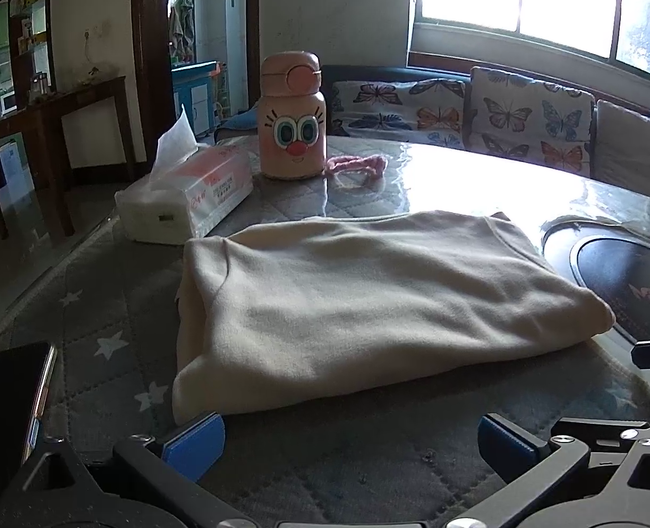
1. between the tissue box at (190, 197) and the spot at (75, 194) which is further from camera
The spot at (75, 194)
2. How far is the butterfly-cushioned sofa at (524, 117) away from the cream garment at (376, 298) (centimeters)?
Approx. 175.3 centimeters
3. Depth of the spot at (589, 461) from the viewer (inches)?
Approx. 2.9 inches
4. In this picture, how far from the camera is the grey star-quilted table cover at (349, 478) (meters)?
Approx. 0.161 meters
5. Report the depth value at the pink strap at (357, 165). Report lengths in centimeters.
Approx. 47.0 centimeters
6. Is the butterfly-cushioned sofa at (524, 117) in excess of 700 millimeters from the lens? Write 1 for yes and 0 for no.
1
